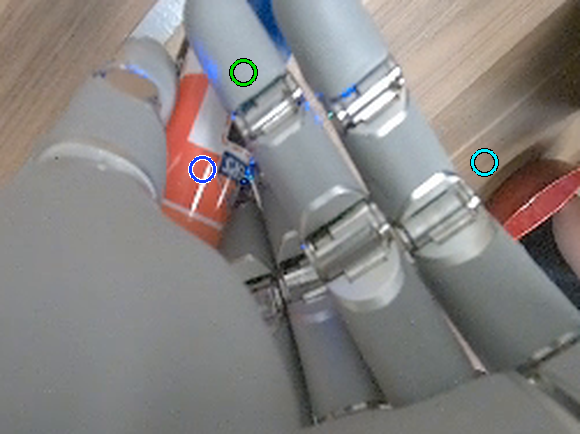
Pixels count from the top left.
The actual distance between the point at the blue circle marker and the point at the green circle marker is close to 2.5 centimeters.
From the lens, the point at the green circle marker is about 11.6 centimeters away.
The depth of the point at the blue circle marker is 12.8 centimeters.
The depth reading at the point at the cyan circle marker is 75.3 centimeters.
